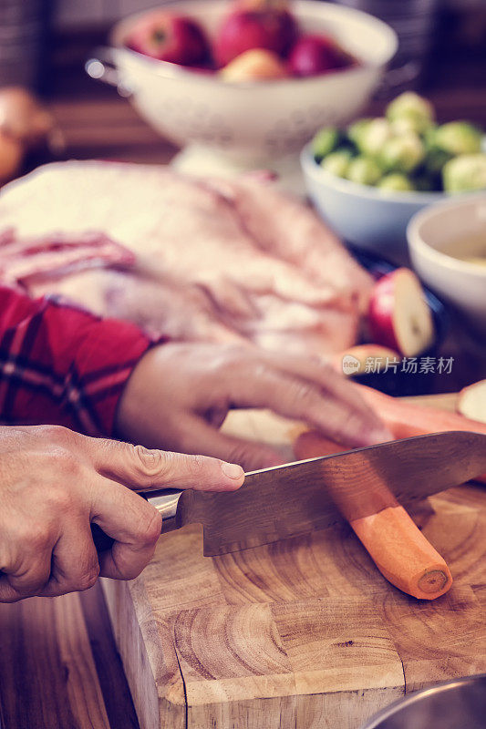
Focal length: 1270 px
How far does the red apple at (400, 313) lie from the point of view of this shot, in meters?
0.927 m.
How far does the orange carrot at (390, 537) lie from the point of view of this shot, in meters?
0.753 m.
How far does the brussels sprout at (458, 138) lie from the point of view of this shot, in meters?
1.085 m.
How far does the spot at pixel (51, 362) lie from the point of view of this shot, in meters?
0.849 m.
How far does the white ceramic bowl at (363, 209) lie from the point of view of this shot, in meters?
1.046 m.
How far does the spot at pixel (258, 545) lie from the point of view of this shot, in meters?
0.774 m.
